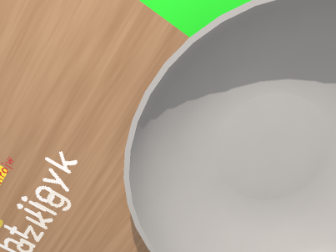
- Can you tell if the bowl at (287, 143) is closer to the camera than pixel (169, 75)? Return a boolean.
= false
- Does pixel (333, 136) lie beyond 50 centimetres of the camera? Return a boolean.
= false
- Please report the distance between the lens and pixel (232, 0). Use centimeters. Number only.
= 18.0
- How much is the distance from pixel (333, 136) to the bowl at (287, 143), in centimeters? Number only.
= 3.0
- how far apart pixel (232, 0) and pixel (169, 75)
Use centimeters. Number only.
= 6.4
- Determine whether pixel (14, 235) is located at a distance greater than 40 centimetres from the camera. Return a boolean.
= false
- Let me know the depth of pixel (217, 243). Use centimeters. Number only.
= 21.0
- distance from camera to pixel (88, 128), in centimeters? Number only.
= 20.1
